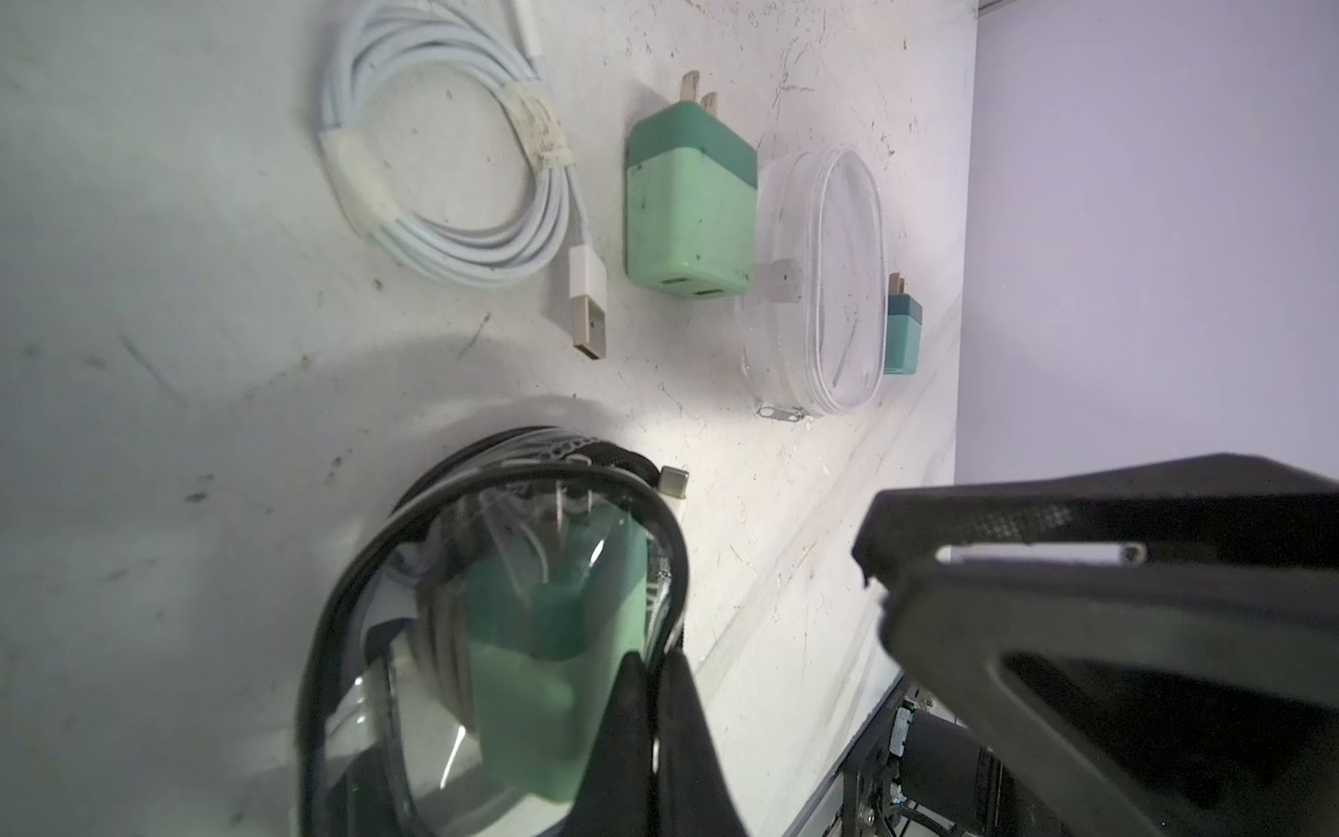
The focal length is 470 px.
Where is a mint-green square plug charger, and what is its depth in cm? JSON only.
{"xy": [690, 161], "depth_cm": 13.4}
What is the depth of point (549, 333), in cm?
13.1
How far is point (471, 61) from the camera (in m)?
0.107
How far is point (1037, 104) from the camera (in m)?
0.573
